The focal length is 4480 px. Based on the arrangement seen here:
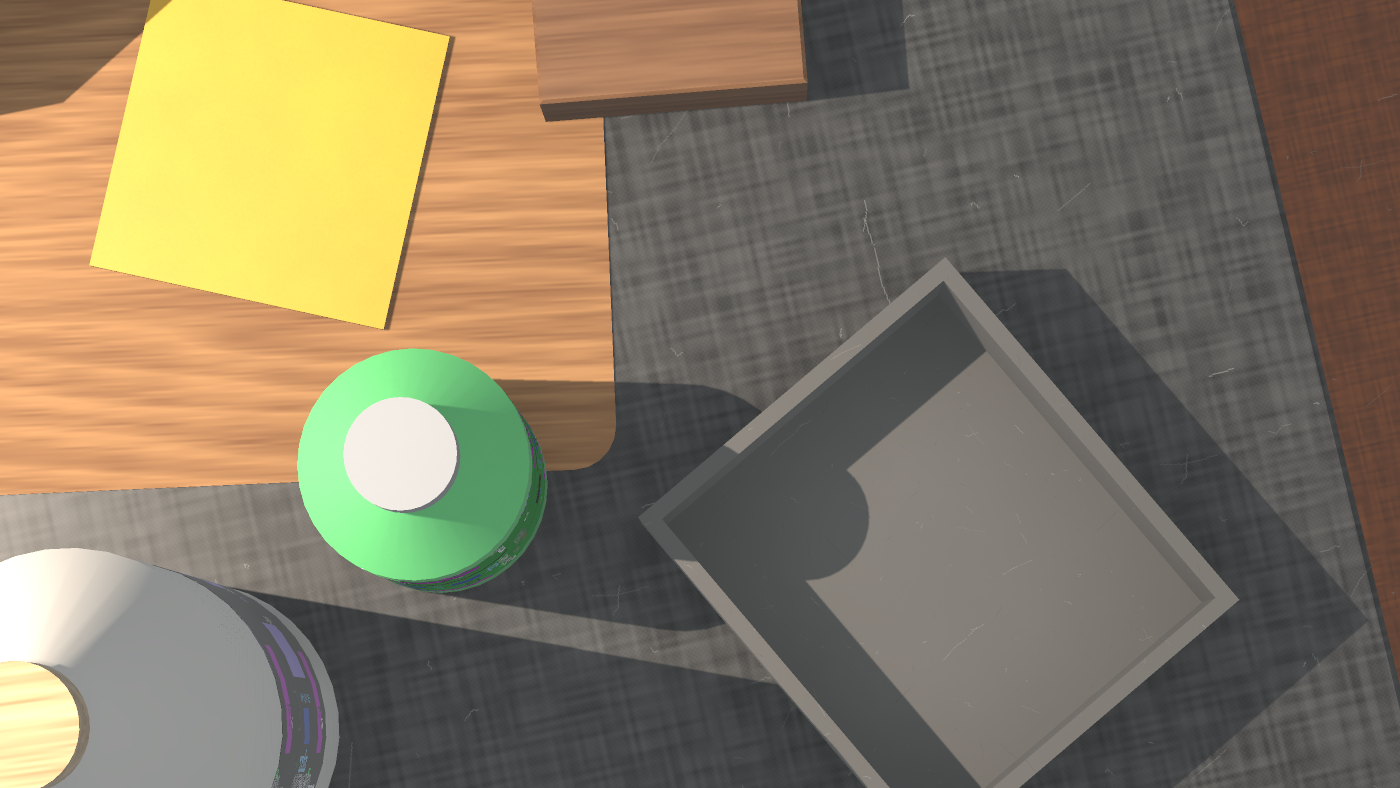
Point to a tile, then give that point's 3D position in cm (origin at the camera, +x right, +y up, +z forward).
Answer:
(271, 154), at (-12.7, 7.1, 133.1)

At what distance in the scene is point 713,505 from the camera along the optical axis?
1.321m

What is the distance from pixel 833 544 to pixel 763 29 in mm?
153

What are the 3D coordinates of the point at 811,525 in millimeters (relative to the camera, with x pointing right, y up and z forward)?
(33, -39, 1320)

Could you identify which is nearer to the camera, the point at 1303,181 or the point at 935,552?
the point at 935,552

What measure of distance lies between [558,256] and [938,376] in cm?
11.8

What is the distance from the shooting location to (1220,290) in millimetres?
1327

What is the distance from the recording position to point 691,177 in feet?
4.369

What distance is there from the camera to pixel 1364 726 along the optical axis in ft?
4.317

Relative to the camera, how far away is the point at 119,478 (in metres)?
1.327

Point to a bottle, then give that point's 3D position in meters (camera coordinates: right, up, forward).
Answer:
(422, 471), at (-0.073, -0.020, 1.181)

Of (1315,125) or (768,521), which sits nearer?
(768,521)

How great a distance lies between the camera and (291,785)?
3.977 feet

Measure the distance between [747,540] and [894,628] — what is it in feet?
0.165

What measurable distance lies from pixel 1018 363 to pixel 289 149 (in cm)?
22.8

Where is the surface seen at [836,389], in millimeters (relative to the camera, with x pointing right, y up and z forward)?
(40, 1, 1323)

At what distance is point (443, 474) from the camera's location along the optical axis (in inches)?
46.48

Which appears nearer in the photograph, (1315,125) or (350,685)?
(350,685)

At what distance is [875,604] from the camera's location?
4.324ft
